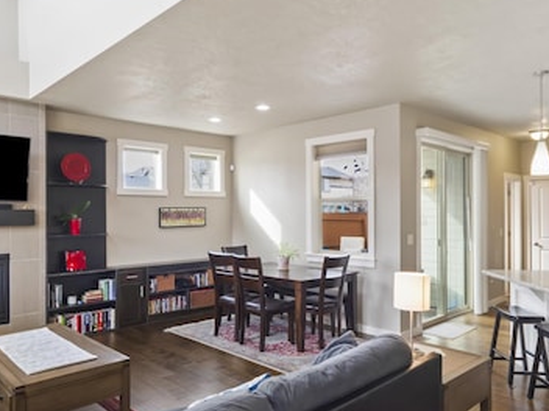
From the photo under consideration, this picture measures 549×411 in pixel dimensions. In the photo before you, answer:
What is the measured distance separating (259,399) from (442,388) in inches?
44.0

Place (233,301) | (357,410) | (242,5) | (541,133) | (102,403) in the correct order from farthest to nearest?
(233,301), (541,133), (102,403), (242,5), (357,410)

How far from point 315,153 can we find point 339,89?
5.07 ft

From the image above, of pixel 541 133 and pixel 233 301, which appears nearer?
pixel 541 133

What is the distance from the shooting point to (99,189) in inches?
220

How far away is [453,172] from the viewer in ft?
20.2

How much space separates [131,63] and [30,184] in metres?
2.15

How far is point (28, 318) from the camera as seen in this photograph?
4639 mm

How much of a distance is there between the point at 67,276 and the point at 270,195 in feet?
9.65

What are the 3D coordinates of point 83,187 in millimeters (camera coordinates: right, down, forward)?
(-2432, -226, 5405)

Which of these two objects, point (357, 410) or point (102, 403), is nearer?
point (357, 410)

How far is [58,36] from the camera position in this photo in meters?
3.86

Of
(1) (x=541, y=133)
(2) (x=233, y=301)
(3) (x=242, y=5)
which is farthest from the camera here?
(2) (x=233, y=301)

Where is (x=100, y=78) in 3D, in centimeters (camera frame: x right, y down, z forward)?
(-160, -116, 391)

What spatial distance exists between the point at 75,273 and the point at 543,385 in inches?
187

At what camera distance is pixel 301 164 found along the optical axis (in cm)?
604

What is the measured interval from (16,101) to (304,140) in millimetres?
3505

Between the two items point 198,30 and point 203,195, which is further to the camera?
point 203,195

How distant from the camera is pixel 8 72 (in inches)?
169

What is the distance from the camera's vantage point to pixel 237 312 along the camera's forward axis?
474 cm

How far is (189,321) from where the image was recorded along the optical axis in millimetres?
5749

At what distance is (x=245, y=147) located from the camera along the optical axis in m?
6.85

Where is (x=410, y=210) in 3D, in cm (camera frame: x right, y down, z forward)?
(157, 7, 514)
